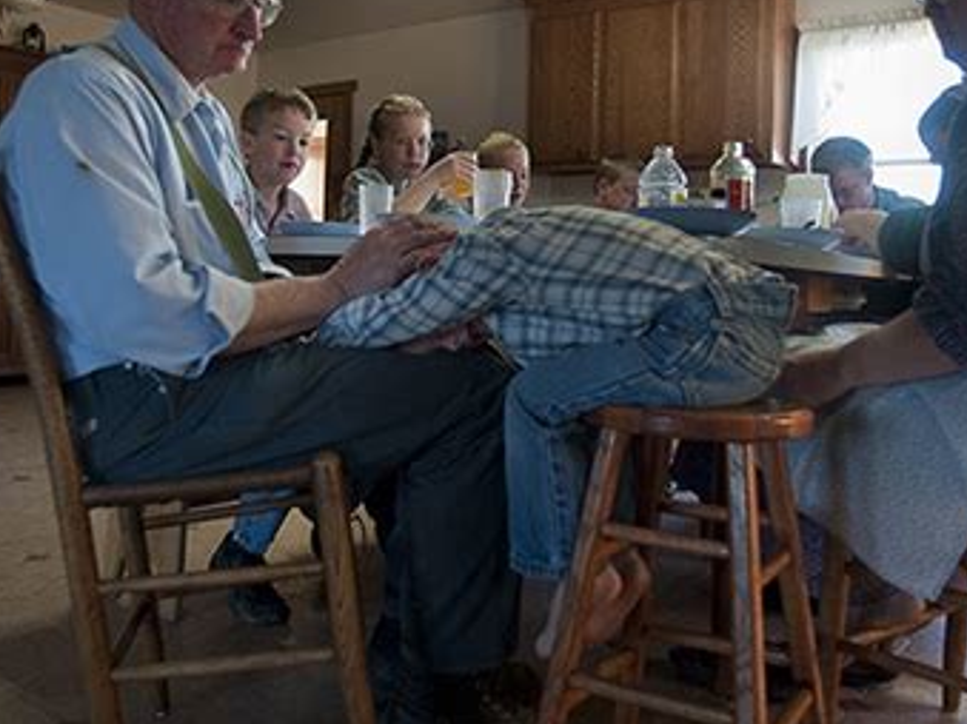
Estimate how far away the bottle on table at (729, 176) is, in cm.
209.4
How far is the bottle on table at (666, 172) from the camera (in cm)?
223.4
